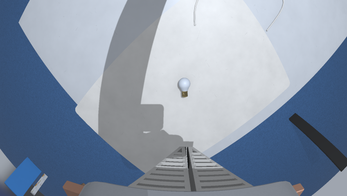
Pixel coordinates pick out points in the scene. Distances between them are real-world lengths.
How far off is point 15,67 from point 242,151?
301.7 centimetres

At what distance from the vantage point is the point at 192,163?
8.6 cm

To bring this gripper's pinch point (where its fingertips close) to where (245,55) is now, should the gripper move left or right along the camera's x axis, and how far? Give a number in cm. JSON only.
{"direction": "right", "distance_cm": 14.0}

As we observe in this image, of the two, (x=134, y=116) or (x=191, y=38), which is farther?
(x=134, y=116)

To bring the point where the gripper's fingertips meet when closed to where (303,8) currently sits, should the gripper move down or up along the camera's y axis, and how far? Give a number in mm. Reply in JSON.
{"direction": "up", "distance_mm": 256}

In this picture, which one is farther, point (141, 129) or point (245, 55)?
point (141, 129)

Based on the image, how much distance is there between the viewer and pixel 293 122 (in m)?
1.303

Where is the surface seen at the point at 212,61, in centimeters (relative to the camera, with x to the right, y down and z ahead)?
(7.8, -7.2, 29.6)

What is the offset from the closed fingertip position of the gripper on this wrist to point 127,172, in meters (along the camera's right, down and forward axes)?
(-0.584, 0.885, 1.590)

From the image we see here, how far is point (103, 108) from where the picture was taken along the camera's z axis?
339mm

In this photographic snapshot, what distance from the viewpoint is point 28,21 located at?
0.832ft

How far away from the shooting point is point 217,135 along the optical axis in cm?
35.8

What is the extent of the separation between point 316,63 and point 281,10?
0.591 ft

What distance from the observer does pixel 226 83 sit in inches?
12.24

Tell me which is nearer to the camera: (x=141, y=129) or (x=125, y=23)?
(x=125, y=23)

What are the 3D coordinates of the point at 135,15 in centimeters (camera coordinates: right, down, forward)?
(-7.4, -16.0, 26.6)

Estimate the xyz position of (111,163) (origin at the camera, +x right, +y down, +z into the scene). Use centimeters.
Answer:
(-75.7, 79.7, 165.8)

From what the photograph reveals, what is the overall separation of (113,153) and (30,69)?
1.427 m

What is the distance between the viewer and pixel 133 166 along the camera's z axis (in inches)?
65.08

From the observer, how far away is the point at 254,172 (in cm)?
168.7

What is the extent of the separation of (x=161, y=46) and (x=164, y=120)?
16.0cm

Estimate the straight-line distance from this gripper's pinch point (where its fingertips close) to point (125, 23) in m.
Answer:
0.268

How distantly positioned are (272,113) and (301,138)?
1912 mm

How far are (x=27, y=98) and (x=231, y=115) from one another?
2290 millimetres

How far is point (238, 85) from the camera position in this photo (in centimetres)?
31.2
